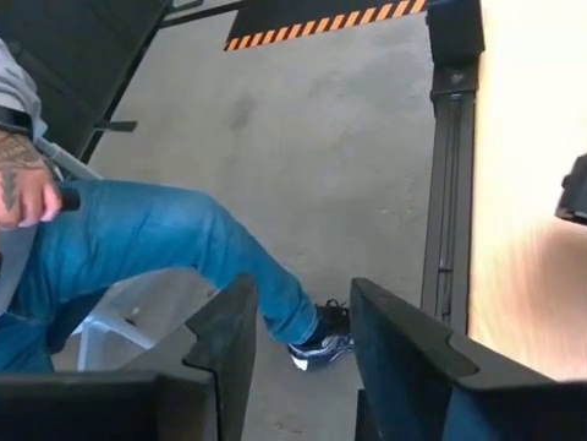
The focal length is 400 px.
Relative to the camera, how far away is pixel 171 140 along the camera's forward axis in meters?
1.896

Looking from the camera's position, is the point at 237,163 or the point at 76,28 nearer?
the point at 237,163

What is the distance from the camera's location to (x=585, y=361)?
15.6 centimetres

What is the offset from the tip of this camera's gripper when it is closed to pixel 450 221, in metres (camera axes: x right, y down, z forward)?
(0.075, -0.019, 0.095)

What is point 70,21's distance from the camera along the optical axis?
2.058m

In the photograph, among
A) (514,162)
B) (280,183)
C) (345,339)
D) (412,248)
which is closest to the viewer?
(514,162)

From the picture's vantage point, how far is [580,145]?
0.197 meters

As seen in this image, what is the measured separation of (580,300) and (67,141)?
242.7cm

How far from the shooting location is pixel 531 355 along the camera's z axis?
16.4cm

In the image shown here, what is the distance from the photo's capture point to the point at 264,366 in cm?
117.5

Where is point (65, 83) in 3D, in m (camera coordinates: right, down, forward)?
(-1.233, -0.736, 2.067)

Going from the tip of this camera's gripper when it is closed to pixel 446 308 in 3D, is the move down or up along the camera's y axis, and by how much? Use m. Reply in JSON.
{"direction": "down", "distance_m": 0.021}

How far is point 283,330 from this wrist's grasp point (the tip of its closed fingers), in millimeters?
887

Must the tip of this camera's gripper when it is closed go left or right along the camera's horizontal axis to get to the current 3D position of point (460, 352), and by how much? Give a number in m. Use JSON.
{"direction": "right", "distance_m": 0.024}

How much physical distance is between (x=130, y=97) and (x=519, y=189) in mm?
2437

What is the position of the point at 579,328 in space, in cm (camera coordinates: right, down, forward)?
(11.2, 4.3, 16.2)

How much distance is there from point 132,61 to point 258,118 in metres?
1.225

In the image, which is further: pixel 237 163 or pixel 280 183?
pixel 237 163

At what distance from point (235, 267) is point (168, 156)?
122.3 centimetres

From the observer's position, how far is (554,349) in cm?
16.2

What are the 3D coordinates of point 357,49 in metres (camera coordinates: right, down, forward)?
(0.268, -0.721, 1.697)

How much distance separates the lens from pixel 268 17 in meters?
2.100

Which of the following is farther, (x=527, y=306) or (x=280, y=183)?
(x=280, y=183)

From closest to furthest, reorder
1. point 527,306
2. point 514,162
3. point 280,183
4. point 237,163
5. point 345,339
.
point 527,306
point 514,162
point 345,339
point 280,183
point 237,163

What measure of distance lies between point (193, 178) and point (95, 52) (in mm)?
1165

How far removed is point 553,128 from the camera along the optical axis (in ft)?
0.675
